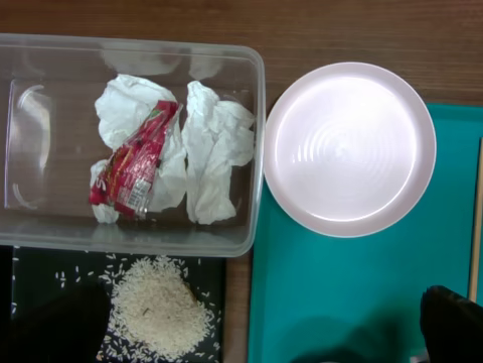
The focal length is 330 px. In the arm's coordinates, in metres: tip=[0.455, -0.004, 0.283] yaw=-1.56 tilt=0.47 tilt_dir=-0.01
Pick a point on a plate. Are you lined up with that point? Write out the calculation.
Plate: pixel (349, 155)
Spot straight below the gripper: (263, 216)
Error right in the picture ≈ 0.097 m
Error up in the picture ≈ 0.069 m
Picture right, in the arm's axes = (cos(yaw), sin(yaw)) = (cos(-1.56), sin(-1.56)) = (0.011, -1.000)
Picture up, in the arm's axes = (-sin(yaw), cos(yaw)) = (1.000, 0.011)
Move = error right × picture right + error up × picture up = 0.097 × (0.011, -1.000) + 0.069 × (1.000, 0.011) = (0.070, -0.096) m
Goal = tip + move = (0.455, -0.004) + (0.070, -0.096) = (0.525, -0.100) m
Distance to move = √(0.070² + (-0.096)²) = 0.119 m
Lined up (within 0.02 m)? 0.119 ≥ 0.02, so no
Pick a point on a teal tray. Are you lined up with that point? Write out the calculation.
Teal tray: pixel (338, 287)
Spot straight below the gripper: (263, 216)
Error right in the picture ≈ 0.087 m
Error up in the picture ≈ -0.083 m
Picture right, in the arm's axes = (cos(yaw), sin(yaw)) = (cos(-1.56), sin(-1.56)) = (0.011, -1.000)
Picture up, in the arm's axes = (-sin(yaw), cos(yaw)) = (1.000, 0.011)
Move = error right × picture right + error up × picture up = 0.087 × (0.011, -1.000) + (-0.083) × (1.000, 0.011) = (-0.082, -0.088) m
Goal = tip + move = (0.455, -0.004) + (-0.082, -0.088) = (0.373, -0.092) m
Distance to move = √((-0.082)² + (-0.088)²) = 0.120 m
Lined up (within 0.02 m)? 0.120 ≥ 0.02, so no
